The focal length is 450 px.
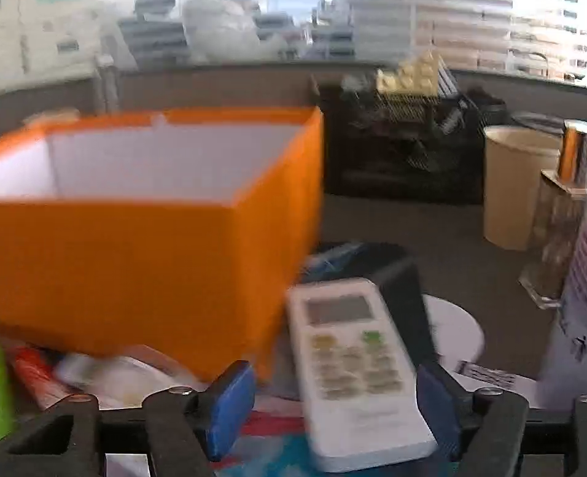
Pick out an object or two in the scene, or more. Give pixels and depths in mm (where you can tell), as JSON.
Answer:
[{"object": "black desk organiser", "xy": [398, 148], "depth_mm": 448}, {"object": "glass bottle", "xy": [563, 221]}, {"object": "remote", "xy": [355, 363], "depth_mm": 217}, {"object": "box", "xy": [116, 246], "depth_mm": 214}]

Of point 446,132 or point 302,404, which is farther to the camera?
point 446,132

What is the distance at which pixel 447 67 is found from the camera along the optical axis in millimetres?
489

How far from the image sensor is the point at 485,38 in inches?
18.39

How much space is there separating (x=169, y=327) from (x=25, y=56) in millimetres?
620

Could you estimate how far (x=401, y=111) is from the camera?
17.07 inches

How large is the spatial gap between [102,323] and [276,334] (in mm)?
101

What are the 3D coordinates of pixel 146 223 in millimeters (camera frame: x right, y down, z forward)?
(-68, -7, 203)

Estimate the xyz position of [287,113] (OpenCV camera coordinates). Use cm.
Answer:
(-0.6, -10.6, 38.0)

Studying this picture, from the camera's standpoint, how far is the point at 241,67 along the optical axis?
540mm

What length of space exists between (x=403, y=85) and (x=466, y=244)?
0.716 feet

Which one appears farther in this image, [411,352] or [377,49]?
[377,49]

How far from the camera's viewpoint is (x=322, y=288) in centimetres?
28.1

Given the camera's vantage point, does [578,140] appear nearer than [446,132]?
Yes

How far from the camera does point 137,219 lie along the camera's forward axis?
0.668 feet

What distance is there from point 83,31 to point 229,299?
55.7 cm

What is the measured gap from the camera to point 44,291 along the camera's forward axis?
245 millimetres

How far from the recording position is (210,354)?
0.23 m
